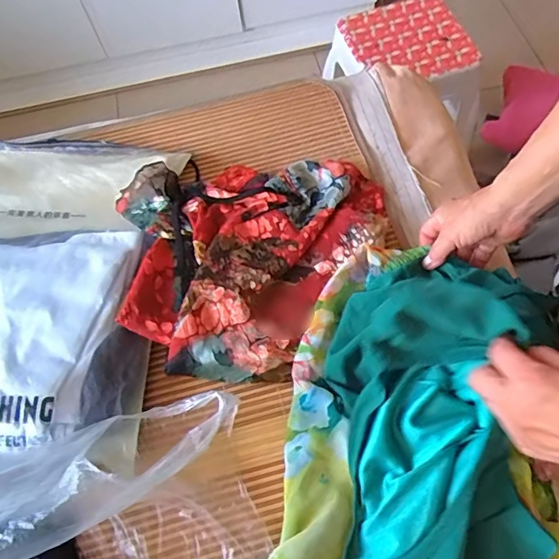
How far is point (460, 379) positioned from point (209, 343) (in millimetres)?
247

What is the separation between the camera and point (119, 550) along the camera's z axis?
1.461ft

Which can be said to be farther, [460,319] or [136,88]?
[136,88]

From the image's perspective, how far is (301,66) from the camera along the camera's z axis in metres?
1.423

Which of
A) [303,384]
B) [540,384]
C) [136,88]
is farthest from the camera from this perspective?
[136,88]

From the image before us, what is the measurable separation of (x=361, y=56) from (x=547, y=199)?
0.676 m

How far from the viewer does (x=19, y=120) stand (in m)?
1.437

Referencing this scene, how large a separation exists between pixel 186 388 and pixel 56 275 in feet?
0.645

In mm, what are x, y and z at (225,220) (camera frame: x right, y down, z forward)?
(-61, -67, 541)

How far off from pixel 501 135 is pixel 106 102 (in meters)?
1.100

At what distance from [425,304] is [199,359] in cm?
23.5

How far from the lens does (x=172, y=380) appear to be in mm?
513

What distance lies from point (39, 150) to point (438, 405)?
59.6 cm

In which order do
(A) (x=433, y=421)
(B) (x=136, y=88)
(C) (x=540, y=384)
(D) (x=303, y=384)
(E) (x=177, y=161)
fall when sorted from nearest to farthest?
(C) (x=540, y=384), (A) (x=433, y=421), (D) (x=303, y=384), (E) (x=177, y=161), (B) (x=136, y=88)

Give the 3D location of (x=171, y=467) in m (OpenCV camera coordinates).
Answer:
(-0.088, 0.153, 0.387)

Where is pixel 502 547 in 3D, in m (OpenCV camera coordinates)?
(0.188, 0.225, 0.400)

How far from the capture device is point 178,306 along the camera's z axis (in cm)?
51.2

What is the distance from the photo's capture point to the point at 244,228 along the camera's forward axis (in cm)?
53.3

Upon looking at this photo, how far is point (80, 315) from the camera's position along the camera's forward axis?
50.8 centimetres

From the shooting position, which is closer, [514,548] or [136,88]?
[514,548]

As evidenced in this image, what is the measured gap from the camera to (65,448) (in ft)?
1.404

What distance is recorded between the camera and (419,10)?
1012mm

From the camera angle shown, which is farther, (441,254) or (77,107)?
(77,107)
